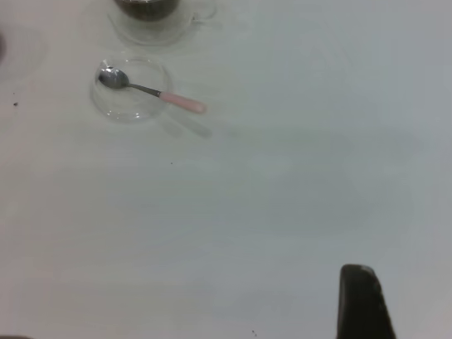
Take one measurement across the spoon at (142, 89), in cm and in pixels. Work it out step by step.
Physical size ≈ 12.4 cm
Opposite edges: (100, 73), (203, 112)
Size in pixels = √((203 − 100)² + (112 − 73)²) = 110 px
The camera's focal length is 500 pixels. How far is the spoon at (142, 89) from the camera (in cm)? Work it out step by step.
Distance = focal length × physical size ÷ size in pixels = 500 × 12.4 ÷ 110 = 56.4 cm
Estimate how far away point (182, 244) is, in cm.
47.7
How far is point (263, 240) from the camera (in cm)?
48.1
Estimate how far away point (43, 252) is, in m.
0.468
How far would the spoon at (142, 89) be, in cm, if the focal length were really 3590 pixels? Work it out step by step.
Distance = focal length × physical size ÷ size in pixels = 3590 × 12.4 ÷ 110 = 404.7 cm
